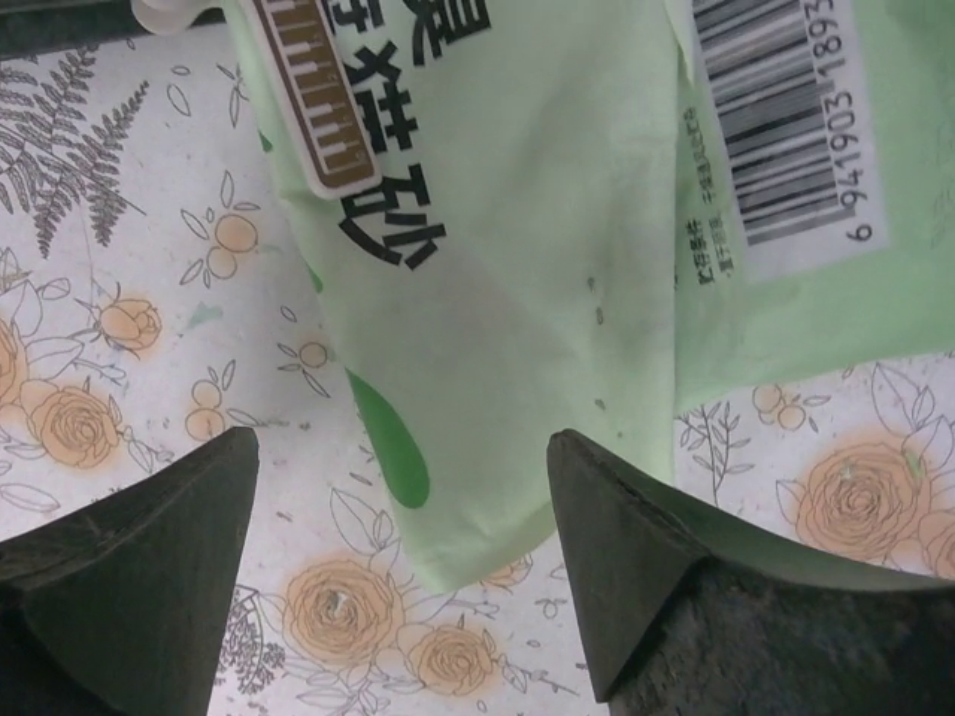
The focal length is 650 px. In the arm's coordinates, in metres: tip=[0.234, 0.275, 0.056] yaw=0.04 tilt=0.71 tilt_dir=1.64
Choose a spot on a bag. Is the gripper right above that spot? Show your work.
Bag: at (493, 264)
Where the gripper would land: (404, 421)
Error right in the picture ~ 0.023 m
Error up in the picture ~ 0.041 m
Picture right, in the arm's axes = (cos(yaw), sin(yaw)) = (cos(0.04), sin(0.04)) = (0.999, 0.040)
Picture up, in the arm's axes = (-sin(yaw), cos(yaw)) = (-0.040, 0.999)
Move = error right * picture right + error up * picture up = 0.023 * (0.999, 0.040) + 0.041 * (-0.040, 0.999) = (0.021, 0.042) m
New position = tip + move = (0.234, 0.275) + (0.021, 0.042) = (0.255, 0.317) m
Distance to move = sqrt(0.021**2 + 0.042**2) = 0.047 m
Lined up (within 0.02 m)? 0.047 >= 0.02, so no
